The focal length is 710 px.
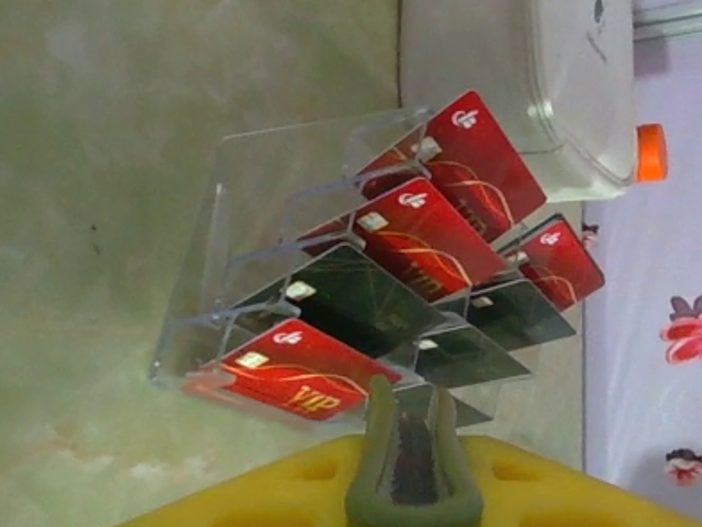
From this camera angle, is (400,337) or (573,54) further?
(573,54)

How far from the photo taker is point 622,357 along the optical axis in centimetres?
77.0

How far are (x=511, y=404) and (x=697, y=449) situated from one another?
289 millimetres

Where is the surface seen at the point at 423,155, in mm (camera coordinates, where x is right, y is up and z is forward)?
(27, 40, 254)

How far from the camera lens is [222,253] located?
0.898 feet

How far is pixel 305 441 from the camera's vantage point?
33.9 cm

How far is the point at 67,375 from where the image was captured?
23.6 cm

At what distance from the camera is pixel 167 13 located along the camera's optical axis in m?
0.272

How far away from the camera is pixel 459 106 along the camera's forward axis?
0.242 metres

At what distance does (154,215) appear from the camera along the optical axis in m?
0.266

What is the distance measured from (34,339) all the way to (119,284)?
35 millimetres

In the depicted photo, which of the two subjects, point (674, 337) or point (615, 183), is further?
point (674, 337)

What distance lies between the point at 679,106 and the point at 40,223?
0.742 m

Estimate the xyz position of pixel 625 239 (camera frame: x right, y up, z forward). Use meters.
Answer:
(0.316, 0.027, 0.786)

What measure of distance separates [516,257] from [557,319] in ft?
0.180

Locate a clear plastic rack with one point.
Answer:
(255,289)

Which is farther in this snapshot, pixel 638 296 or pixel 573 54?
pixel 638 296

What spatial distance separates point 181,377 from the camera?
0.270 metres
